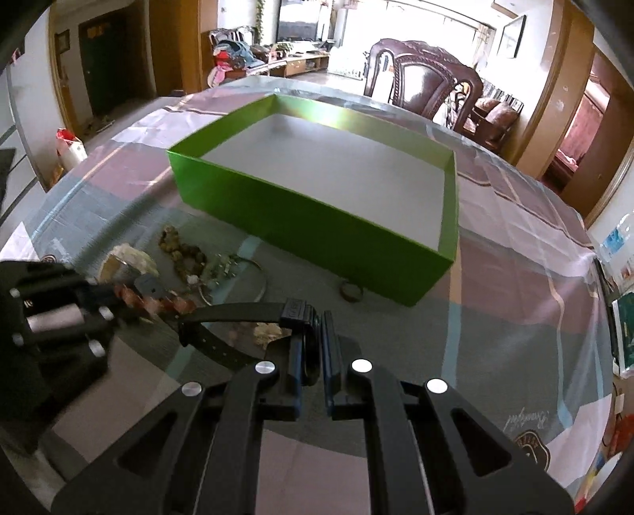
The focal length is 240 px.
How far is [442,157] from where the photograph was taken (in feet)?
0.893

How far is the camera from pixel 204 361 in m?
0.161

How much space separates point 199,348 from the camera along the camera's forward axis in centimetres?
11.7

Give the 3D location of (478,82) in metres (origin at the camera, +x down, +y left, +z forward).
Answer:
(-0.631, -0.594, 0.547)

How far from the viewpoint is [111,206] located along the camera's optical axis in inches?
9.65

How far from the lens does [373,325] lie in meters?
0.194

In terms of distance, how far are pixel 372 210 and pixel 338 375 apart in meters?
0.222

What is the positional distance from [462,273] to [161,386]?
30.9 cm

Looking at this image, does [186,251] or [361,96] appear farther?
[361,96]

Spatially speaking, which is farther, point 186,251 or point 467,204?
point 467,204

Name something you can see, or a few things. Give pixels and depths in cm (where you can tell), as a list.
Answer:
- small ring [351,291]
- beads [167,304]
- black watch [303,313]: 10.4 cm

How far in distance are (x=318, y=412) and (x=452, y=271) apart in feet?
0.645

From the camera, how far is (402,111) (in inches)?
20.85

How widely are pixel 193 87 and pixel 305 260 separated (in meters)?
3.504

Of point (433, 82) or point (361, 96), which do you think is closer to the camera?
point (361, 96)

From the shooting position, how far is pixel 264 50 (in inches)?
91.38

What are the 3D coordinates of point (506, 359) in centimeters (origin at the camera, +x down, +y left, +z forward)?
(10.5, -20.1, 17.7)

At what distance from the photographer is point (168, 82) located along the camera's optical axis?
247.8 centimetres
